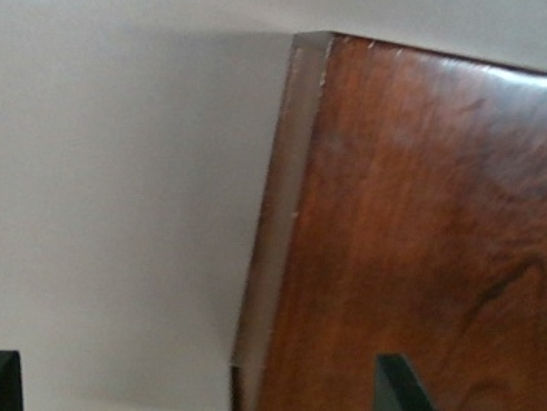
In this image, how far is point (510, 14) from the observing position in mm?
560

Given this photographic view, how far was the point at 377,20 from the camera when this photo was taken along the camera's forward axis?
55.3 cm

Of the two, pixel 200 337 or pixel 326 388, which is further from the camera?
pixel 200 337

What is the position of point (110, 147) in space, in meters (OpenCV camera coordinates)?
(-0.157, -0.056, 0.567)

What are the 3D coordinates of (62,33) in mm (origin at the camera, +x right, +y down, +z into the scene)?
(-196, -160, 535)

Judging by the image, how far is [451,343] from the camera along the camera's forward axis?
40.6cm

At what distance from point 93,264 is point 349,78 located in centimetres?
35.8

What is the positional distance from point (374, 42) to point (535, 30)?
29.2 cm

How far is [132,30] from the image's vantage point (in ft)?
1.77

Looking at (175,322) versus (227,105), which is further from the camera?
(175,322)

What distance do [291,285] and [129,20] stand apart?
0.30m

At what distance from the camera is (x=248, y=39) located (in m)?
0.55

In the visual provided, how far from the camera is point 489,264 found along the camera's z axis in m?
0.39

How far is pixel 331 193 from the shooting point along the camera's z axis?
14.68 inches

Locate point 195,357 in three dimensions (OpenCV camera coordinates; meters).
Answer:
(-0.082, 0.157, 0.631)

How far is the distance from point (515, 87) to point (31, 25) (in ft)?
1.37

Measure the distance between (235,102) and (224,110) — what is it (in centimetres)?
1.3

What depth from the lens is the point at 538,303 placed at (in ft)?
1.32

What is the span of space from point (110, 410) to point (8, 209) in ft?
0.78

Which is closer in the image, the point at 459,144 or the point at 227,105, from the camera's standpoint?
the point at 459,144

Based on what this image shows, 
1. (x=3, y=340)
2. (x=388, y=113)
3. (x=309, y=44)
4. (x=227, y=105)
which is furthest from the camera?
(x=3, y=340)

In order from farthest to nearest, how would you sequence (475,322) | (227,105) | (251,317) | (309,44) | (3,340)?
(3,340), (227,105), (251,317), (309,44), (475,322)

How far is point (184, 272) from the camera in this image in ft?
1.99
